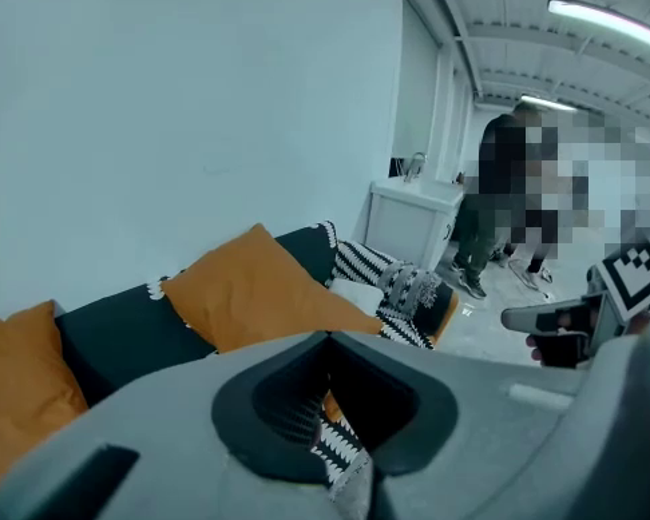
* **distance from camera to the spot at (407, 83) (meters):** 1.4
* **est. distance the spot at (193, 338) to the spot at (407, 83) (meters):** 2.3
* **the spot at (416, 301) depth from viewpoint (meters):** 0.8
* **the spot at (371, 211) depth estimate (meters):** 1.3
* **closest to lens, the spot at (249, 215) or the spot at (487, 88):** spot at (249, 215)
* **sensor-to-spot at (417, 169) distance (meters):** 1.4
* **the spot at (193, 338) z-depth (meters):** 0.6
